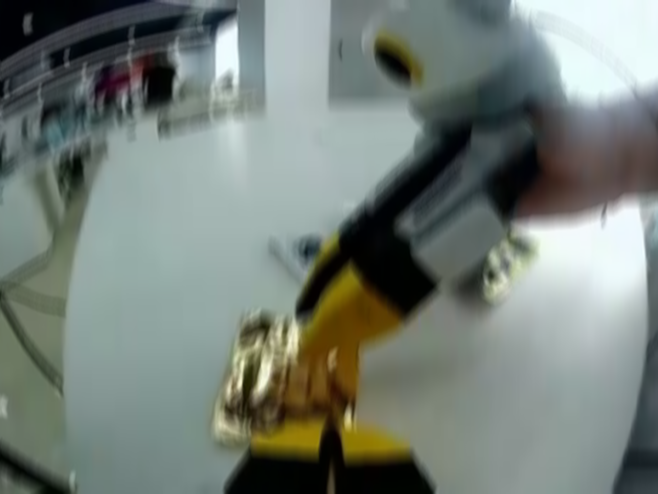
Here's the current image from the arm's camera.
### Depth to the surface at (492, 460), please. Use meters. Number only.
0.093

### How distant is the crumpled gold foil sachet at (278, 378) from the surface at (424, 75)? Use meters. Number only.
0.146

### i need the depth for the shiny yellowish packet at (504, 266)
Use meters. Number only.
0.214

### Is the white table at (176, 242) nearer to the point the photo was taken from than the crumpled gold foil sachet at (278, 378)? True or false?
false

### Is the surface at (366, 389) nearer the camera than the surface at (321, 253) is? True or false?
true

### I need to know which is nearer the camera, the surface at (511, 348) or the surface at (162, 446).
surface at (162, 446)

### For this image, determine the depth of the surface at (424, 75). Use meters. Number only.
0.101

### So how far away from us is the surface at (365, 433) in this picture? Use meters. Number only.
0.089

